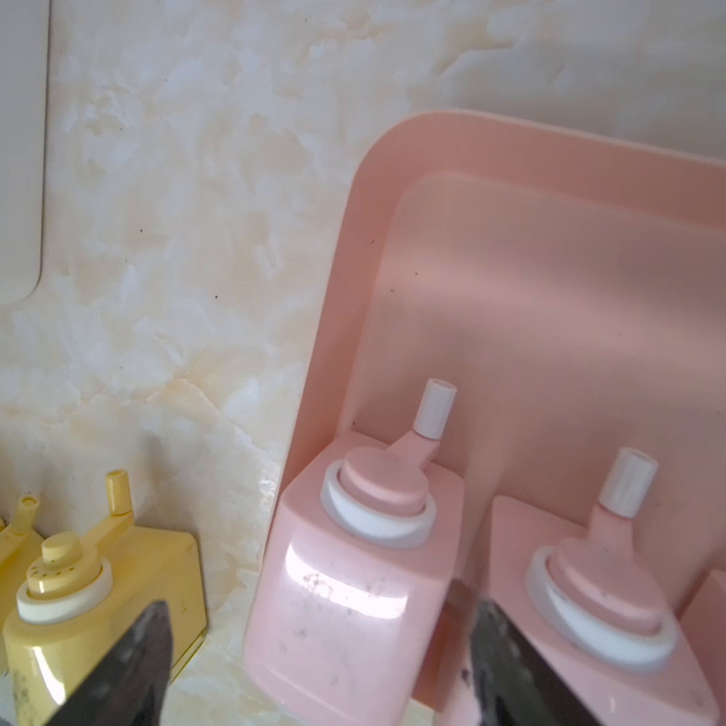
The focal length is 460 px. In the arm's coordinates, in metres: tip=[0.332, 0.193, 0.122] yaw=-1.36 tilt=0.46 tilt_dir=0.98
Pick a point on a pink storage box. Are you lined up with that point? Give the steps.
Pink storage box: at (673, 277)
Spot straight below the gripper: (361, 557)
Gap right in the picture: about 0.088 m
Gap up in the picture: about 0.073 m
Picture right, in the arm's axes = (cos(yaw), sin(yaw)) = (cos(-1.36), sin(-1.36)) = (0.209, -0.978)
Picture up, in the arm's axes = (-sin(yaw), cos(yaw)) = (0.978, 0.209)
Move = gap right * picture right + gap up * picture up = 0.088 * (0.209, -0.978) + 0.073 * (0.978, 0.209) = (0.090, -0.071) m
Goal = tip + move = (0.332, 0.193) + (0.090, -0.071) = (0.422, 0.122) m
Length of the move = sqrt(0.090^2 + (-0.071)^2) = 0.115 m
Lined up (within 0.02 m)? 0.115 >= 0.02, so no
